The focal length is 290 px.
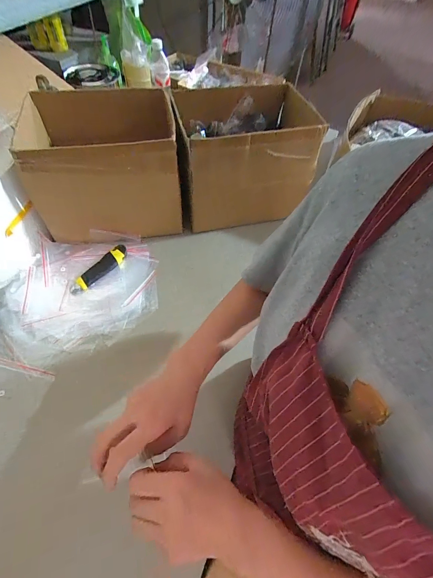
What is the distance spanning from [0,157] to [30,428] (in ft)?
1.78

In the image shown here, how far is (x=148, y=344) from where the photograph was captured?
1.937 ft

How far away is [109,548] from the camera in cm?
47.0

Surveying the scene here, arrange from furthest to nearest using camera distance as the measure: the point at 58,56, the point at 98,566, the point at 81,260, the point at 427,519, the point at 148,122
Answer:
1. the point at 58,56
2. the point at 148,122
3. the point at 81,260
4. the point at 98,566
5. the point at 427,519

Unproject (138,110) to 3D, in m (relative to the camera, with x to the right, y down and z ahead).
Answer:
(-0.207, -0.472, 0.771)

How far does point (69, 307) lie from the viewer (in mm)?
615

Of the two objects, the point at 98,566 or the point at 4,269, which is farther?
the point at 4,269

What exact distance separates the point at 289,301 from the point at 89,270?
0.51m

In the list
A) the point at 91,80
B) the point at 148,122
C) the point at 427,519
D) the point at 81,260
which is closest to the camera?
the point at 427,519

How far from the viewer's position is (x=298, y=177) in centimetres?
71.7

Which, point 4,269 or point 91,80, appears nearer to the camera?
point 4,269

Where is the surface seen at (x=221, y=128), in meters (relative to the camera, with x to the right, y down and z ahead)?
(0.014, -0.423, 0.772)

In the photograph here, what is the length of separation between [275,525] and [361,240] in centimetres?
29.8

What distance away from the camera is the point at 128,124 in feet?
2.68

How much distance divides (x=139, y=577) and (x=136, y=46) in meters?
1.44

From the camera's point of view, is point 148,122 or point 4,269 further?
point 148,122

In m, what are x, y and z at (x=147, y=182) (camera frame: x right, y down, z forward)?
(-0.149, -0.229, 0.627)

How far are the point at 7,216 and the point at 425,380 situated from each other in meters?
0.72

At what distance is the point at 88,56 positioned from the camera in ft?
4.12

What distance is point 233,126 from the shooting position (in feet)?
2.54

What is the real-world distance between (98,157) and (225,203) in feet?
1.02

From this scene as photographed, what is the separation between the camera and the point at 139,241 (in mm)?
740

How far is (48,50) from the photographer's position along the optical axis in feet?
4.04
